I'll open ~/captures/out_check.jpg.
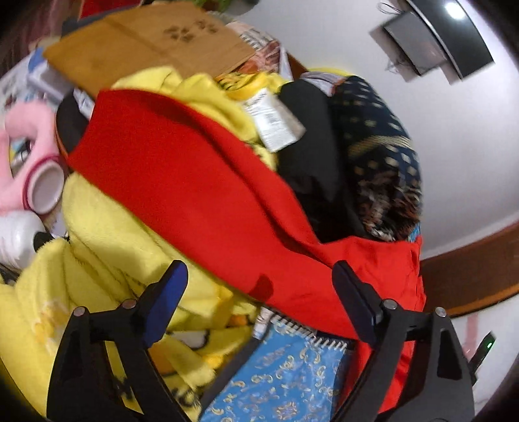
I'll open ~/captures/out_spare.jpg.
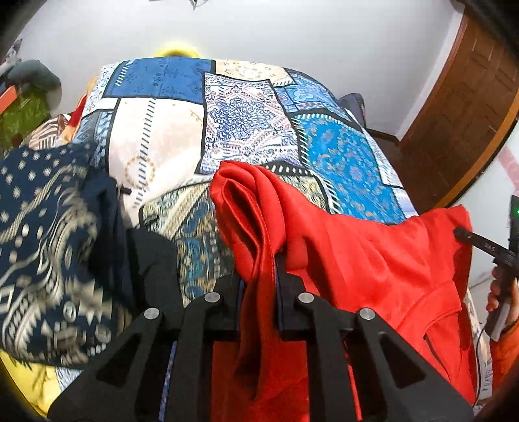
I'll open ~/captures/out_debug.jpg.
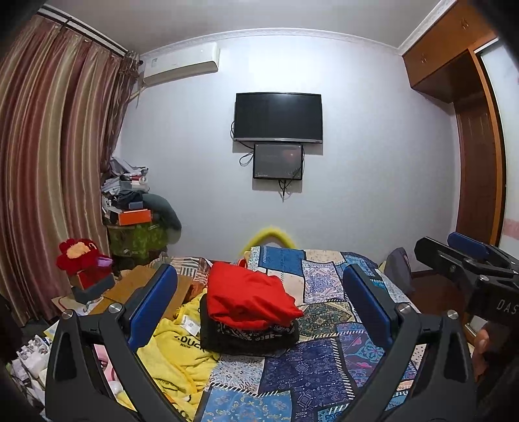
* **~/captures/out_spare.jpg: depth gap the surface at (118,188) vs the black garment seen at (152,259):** 7.8 cm
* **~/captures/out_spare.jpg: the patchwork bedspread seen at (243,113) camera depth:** 37.1 cm
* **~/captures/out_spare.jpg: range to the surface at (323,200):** 24.6 cm
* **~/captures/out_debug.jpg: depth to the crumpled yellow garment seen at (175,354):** 36.3 cm
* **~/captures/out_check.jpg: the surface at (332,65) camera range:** 100.4 cm
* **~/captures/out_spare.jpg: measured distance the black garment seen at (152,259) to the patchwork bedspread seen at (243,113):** 32.3 cm
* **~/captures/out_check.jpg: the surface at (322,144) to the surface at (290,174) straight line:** 4.9 cm
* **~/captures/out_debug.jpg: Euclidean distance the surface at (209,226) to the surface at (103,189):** 110.0 cm
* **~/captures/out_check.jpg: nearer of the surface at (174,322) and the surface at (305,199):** the surface at (174,322)
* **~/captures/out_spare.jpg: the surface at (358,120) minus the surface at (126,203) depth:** 92.4 cm
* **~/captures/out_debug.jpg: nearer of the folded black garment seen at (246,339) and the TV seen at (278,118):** the folded black garment
